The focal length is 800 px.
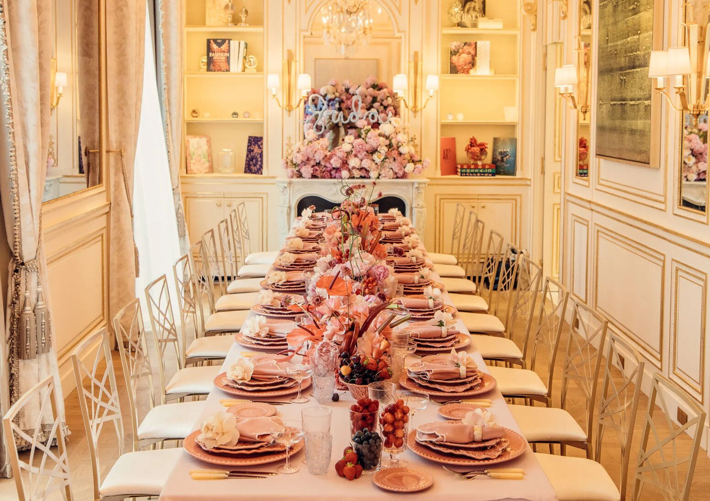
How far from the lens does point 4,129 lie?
3.58m

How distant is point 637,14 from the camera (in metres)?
4.85

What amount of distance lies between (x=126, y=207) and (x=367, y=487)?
13.8ft

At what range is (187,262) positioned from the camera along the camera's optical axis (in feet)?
16.0

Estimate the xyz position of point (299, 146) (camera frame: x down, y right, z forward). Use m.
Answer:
(-1.00, -0.53, 7.77)

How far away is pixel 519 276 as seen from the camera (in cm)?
445

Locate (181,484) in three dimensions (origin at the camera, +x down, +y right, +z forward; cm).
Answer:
(57, -42, 196)

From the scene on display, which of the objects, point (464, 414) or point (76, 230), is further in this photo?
point (76, 230)

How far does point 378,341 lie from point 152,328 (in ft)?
4.66

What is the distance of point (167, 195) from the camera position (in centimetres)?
714

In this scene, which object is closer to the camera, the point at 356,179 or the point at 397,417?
the point at 397,417

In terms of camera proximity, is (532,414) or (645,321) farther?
(645,321)

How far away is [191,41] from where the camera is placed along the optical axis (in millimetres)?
8336

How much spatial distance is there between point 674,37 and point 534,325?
2797mm

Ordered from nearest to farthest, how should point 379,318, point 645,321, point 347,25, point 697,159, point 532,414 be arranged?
point 379,318 → point 532,414 → point 697,159 → point 645,321 → point 347,25

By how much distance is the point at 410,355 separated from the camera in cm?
295

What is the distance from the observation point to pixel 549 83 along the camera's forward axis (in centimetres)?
777

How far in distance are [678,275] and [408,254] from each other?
155cm

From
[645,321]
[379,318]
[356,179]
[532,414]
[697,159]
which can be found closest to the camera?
[379,318]

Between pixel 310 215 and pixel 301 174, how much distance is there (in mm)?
1640

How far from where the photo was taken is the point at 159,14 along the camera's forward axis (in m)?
7.00

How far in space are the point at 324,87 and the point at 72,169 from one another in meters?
3.61

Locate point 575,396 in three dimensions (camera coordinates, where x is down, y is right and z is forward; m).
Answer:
(0.87, 1.31, 4.78)
